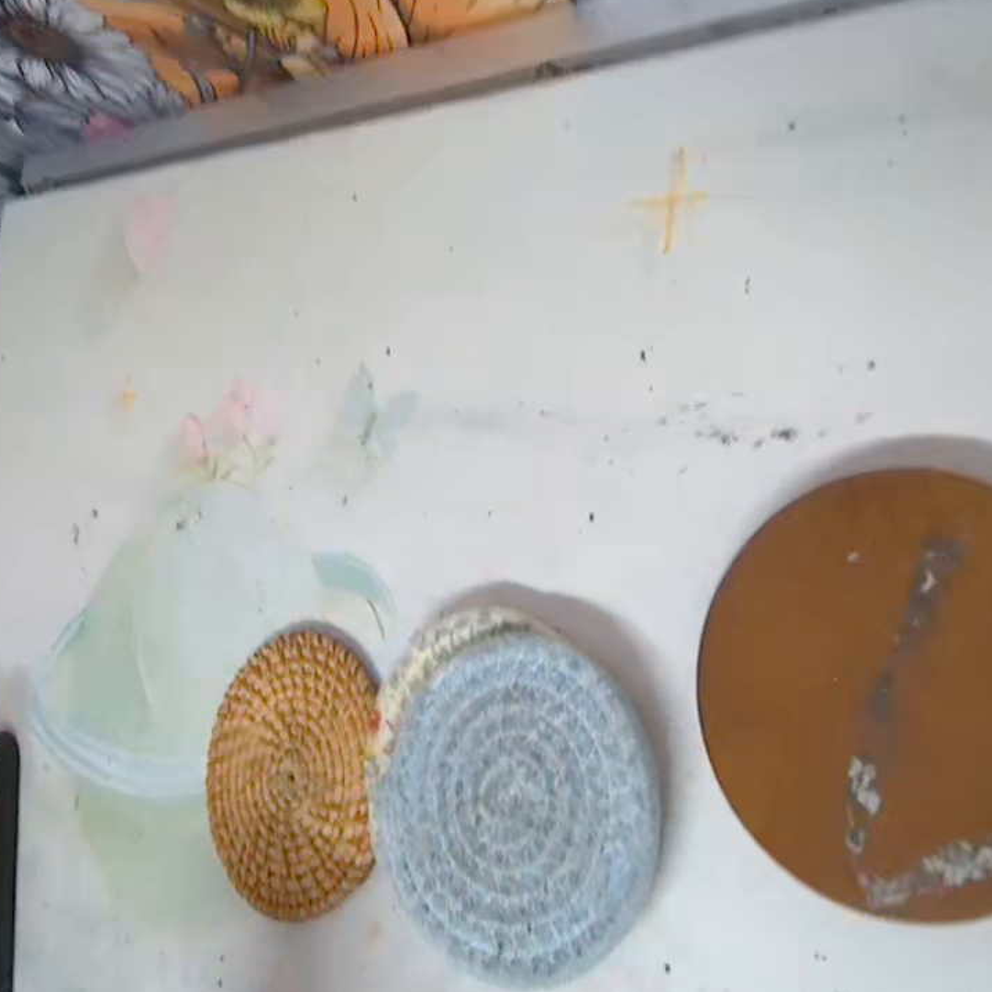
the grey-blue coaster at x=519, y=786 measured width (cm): 10
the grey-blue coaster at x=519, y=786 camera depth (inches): 12
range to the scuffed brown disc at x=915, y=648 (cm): 24
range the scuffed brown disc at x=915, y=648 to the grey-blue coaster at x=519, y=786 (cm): 13
